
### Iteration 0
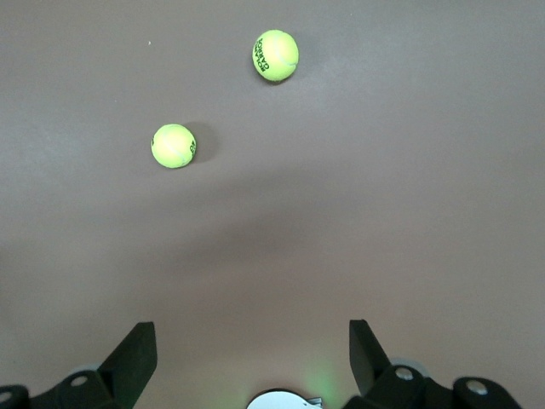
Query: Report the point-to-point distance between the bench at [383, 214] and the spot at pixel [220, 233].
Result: 29.1 centimetres
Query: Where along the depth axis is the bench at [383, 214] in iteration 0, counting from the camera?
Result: 57.7 centimetres

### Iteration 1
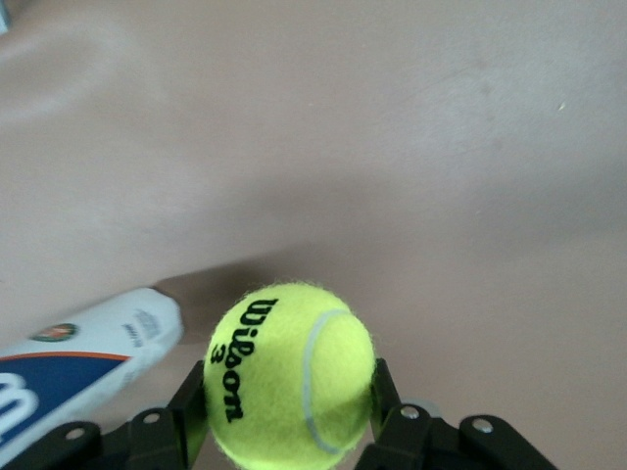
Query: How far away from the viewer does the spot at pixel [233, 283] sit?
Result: 37.9 centimetres
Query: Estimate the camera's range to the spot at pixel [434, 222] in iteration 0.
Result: 57.9 centimetres

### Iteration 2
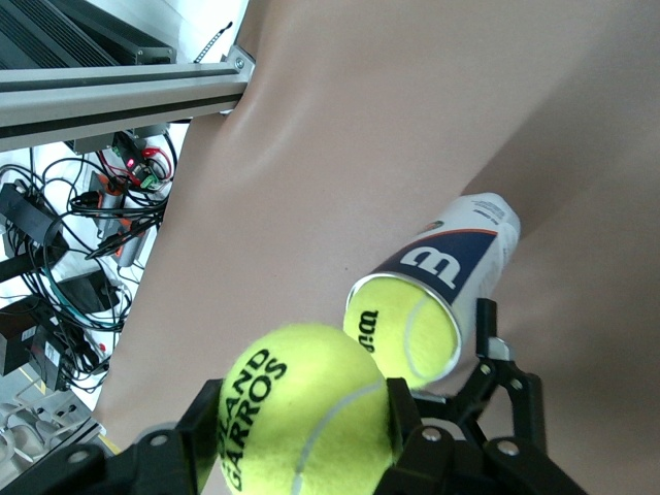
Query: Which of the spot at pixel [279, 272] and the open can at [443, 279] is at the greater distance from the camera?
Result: the spot at pixel [279, 272]
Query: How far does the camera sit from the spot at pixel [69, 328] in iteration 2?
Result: 94.0 centimetres
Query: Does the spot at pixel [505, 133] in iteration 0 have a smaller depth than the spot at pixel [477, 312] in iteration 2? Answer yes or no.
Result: no
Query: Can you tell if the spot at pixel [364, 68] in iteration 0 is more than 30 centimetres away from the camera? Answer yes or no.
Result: yes
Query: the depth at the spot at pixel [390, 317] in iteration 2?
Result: 23.1 centimetres
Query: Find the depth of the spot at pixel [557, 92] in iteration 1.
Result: 30.9 centimetres
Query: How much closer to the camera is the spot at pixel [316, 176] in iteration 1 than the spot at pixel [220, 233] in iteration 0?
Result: 24.2 centimetres
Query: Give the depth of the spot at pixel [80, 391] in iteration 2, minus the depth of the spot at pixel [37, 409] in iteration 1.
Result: 88.6 centimetres
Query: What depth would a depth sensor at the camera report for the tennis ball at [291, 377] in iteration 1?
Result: 11.5 centimetres
